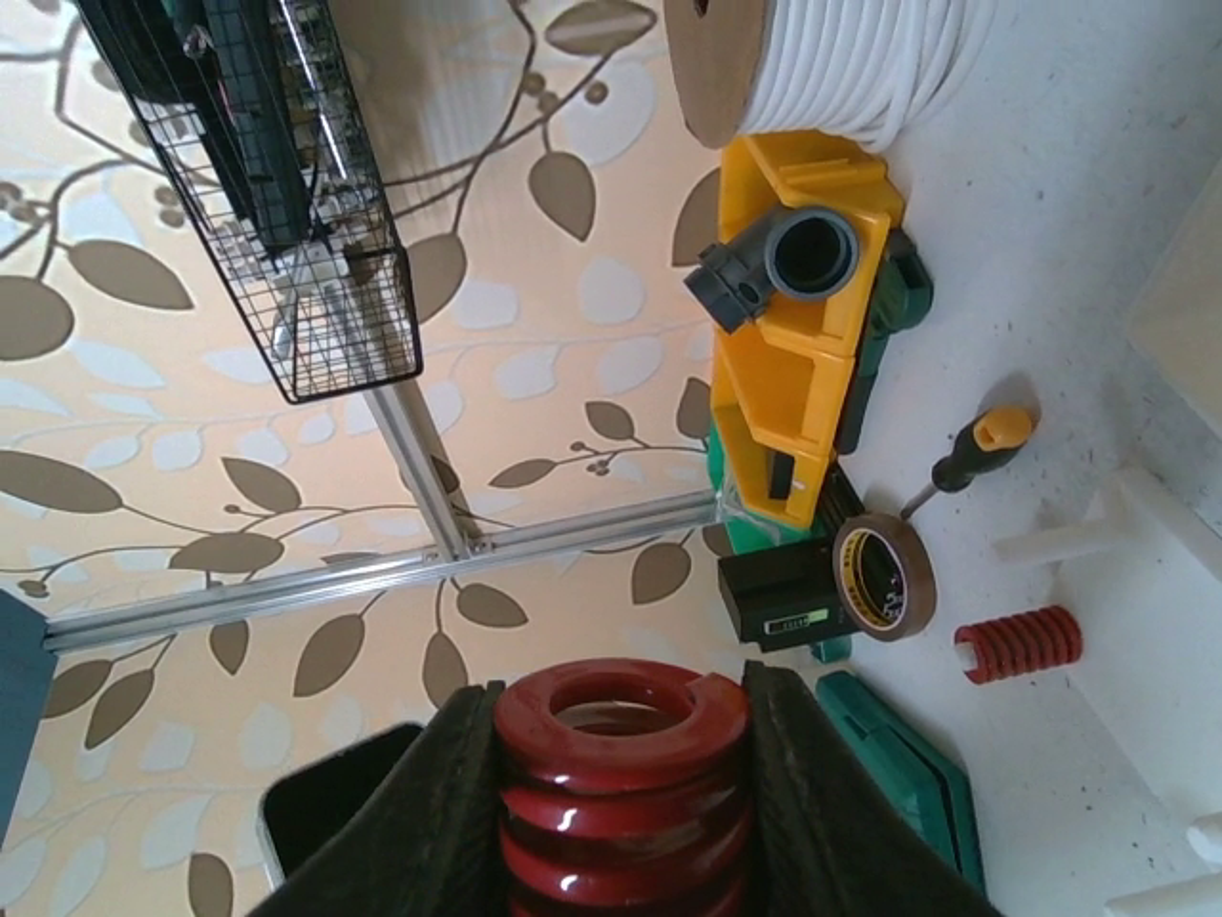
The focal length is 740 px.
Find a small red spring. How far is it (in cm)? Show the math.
Location: (1018, 644)
Opposite edges: (973, 655), (1079, 631)
Span in the image = √((1079 - 973)² + (655 - 631)²) = 109 px
Physical span ≈ 5.4 cm
Distance from the camera = focal length × physical span / span in the image = 740 × 5.4 / 109 = 36.7 cm
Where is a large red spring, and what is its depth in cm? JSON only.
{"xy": [621, 763], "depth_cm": 7.6}
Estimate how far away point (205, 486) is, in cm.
77.4
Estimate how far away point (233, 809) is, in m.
0.788
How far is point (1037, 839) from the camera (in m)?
0.462
